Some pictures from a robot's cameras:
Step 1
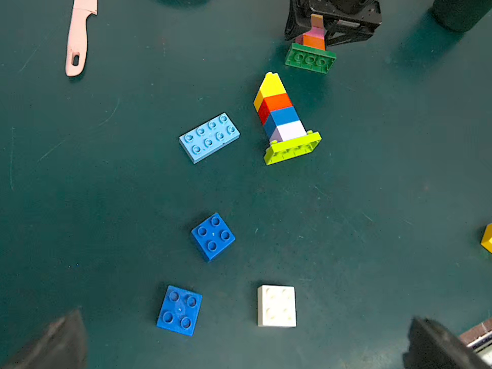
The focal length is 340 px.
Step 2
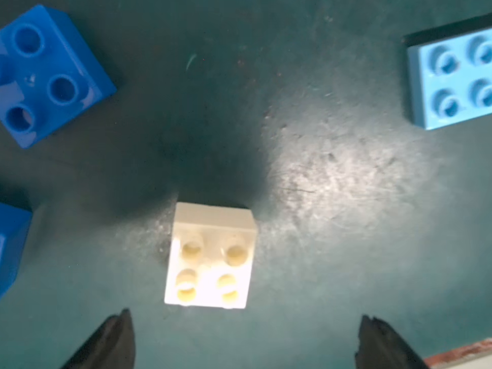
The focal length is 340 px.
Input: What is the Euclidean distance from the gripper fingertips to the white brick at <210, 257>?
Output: 0.036m
